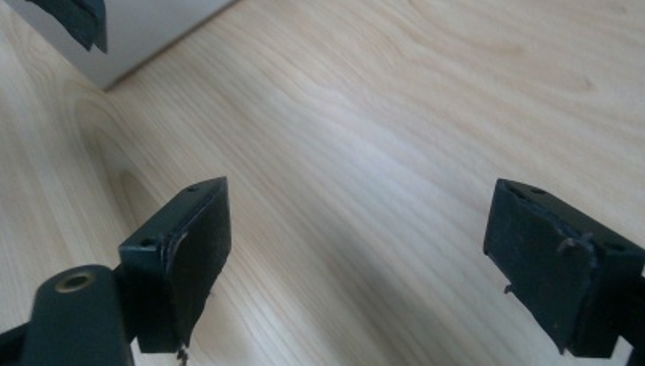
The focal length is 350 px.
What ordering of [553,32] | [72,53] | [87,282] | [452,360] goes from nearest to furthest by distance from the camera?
[87,282], [452,360], [553,32], [72,53]

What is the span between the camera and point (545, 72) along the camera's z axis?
0.19 m

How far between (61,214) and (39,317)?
19.2 centimetres

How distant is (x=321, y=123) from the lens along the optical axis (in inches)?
8.07

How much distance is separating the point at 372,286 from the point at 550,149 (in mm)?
112

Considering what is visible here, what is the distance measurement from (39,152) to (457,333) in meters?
0.28

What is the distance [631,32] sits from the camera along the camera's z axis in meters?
0.20

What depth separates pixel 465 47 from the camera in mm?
214

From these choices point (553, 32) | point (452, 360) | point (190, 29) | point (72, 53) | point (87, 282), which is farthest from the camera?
point (190, 29)

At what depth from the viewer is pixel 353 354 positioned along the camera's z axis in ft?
0.48

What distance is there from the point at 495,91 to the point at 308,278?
145 millimetres

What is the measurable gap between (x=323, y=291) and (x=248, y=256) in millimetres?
42

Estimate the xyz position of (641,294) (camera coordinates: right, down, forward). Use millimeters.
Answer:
(57, 20, 62)

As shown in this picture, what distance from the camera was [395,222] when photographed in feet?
0.55

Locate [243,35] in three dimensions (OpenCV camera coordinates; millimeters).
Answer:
(-58, -109, 256)

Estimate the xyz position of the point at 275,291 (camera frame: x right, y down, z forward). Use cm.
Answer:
(-2.2, 5.1, 16.3)

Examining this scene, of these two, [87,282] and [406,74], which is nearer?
[87,282]

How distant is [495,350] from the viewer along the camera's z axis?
137 mm

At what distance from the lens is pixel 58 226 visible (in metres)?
0.20

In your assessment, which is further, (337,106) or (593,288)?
(337,106)

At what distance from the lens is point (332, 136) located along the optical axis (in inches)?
7.86

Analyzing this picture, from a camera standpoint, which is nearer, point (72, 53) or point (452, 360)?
point (452, 360)

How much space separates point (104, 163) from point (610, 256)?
0.820 feet
